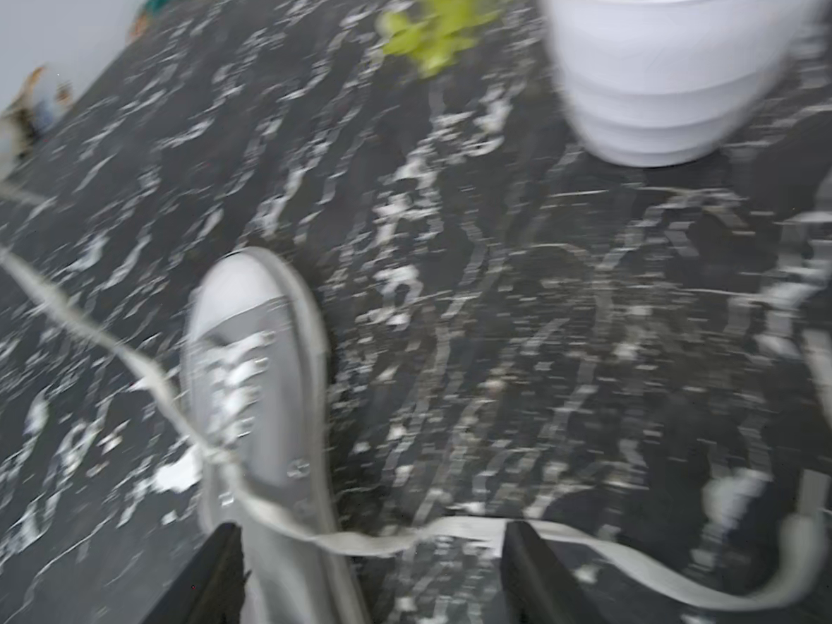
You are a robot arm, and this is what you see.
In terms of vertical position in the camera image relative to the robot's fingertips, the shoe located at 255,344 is further up.
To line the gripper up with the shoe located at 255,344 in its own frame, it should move 75 millimeters left and 67 millimeters down.
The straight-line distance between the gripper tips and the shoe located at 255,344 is 193 millimeters.
